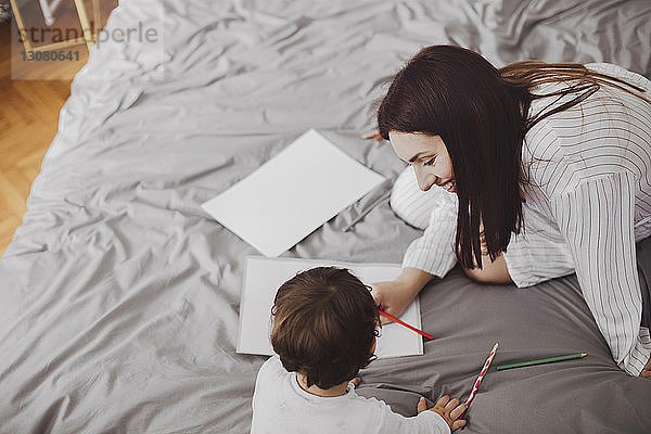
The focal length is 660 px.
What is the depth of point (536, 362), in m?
1.087
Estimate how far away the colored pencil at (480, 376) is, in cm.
107.0
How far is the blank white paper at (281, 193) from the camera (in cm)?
139.4
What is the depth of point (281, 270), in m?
1.198
